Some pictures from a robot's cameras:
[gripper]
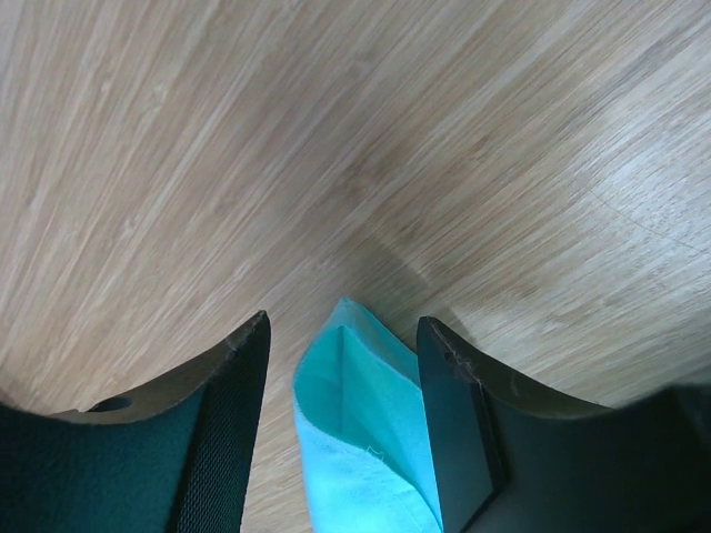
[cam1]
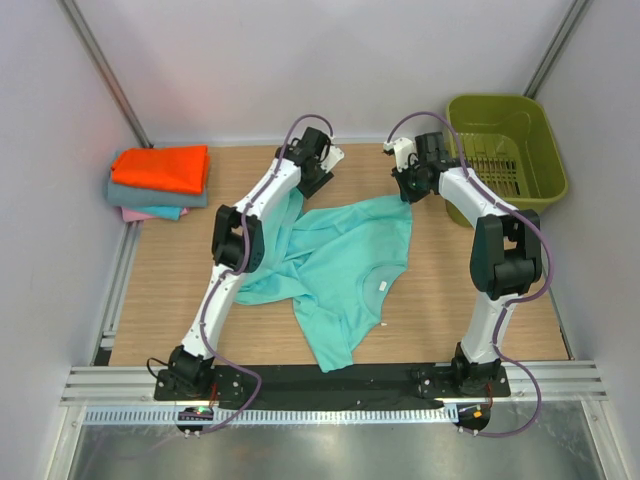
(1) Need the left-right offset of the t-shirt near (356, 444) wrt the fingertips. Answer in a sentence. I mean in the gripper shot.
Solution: It comes to 0.1 in to the right.
